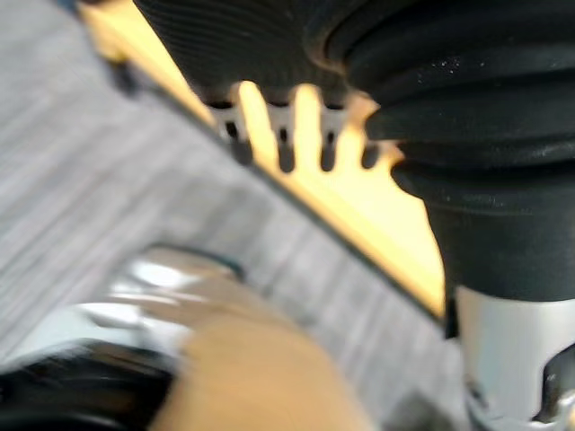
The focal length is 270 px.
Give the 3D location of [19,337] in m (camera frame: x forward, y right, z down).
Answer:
(0.399, -0.414, 0.170)

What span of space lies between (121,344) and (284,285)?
1.404ft

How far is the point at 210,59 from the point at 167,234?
471 millimetres

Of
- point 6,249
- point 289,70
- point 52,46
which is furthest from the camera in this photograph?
point 52,46

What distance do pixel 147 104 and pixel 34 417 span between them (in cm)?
55.8

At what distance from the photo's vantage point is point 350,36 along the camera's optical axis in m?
0.061

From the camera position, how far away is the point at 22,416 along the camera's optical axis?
0.348 ft

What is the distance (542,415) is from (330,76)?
121 mm

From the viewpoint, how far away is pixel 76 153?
0.474 meters

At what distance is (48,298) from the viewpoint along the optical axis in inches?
16.68

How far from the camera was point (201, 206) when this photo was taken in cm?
53.4

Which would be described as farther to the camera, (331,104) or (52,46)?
(52,46)

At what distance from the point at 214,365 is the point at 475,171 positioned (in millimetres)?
120

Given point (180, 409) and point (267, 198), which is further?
point (267, 198)

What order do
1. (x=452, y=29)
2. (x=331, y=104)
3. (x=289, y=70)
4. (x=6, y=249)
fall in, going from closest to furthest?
1. (x=452, y=29)
2. (x=289, y=70)
3. (x=331, y=104)
4. (x=6, y=249)

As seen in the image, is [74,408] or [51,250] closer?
[74,408]

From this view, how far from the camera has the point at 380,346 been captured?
0.612m

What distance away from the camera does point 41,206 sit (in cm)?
44.2

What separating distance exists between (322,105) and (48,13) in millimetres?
684

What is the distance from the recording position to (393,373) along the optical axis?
0.609 metres

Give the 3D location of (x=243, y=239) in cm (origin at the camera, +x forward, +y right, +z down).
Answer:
(55.1, -10.6, 3.2)

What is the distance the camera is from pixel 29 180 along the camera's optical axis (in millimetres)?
442

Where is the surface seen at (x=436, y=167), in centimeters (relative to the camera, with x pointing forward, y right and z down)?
(6.6, 3.4, -1.4)
